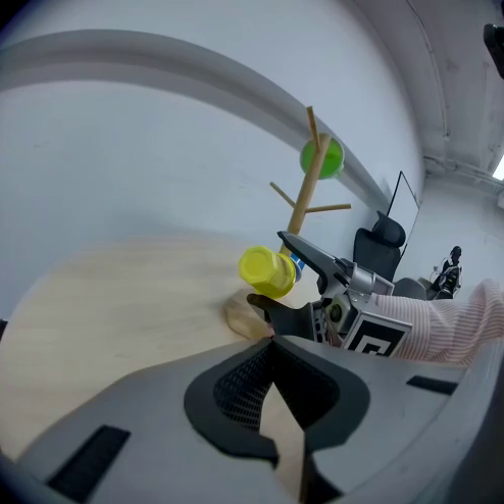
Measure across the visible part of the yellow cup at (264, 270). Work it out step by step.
Real span ≈ 7.6 cm
Opposite edges: (240, 259), (293, 283)
Span in pixels = √((293 - 240)² + (283 - 259)²) = 58 px
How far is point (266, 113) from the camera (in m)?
0.612
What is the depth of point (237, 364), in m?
0.069
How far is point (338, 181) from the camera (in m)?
1.079
